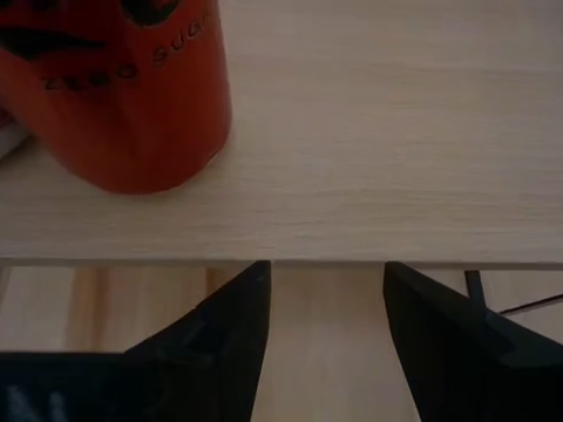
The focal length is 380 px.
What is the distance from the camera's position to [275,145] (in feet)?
0.506

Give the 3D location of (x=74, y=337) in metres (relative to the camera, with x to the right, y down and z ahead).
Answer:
(-0.138, 0.084, 0.257)

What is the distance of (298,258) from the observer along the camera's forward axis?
0.136 meters

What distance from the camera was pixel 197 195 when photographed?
14.4 cm

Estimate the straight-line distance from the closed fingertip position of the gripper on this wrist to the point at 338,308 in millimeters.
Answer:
172

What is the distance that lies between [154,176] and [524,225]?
14.0cm

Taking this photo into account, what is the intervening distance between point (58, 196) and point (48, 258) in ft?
0.077

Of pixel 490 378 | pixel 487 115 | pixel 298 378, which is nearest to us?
pixel 490 378

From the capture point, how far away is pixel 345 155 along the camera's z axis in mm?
154

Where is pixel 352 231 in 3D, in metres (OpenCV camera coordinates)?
(0.026, 0.008, 0.140)

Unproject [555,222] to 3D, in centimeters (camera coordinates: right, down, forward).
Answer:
(10.8, 0.4, 14.4)

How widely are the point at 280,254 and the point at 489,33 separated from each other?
156 mm

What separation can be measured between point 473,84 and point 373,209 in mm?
83

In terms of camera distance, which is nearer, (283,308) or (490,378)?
(490,378)

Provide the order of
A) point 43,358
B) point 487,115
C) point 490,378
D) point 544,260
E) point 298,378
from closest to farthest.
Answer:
point 43,358, point 490,378, point 544,260, point 487,115, point 298,378

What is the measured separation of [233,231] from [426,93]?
0.350 ft

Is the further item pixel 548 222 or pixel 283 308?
pixel 283 308

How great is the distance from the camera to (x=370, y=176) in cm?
15.0

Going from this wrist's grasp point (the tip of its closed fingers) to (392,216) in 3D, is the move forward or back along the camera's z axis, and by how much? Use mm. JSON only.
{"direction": "forward", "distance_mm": 34}

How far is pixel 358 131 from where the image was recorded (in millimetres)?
159

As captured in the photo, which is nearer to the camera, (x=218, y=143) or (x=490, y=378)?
(x=490, y=378)

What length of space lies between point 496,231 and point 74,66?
0.146 metres

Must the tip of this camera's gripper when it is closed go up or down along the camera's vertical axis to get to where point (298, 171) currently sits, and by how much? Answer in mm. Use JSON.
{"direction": "up", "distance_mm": 35}

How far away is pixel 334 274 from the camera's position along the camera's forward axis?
0.921ft

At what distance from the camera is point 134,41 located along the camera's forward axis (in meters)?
0.084

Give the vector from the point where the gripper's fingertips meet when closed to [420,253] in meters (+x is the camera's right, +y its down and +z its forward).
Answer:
(0.037, -0.004, 0.028)

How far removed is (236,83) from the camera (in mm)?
166
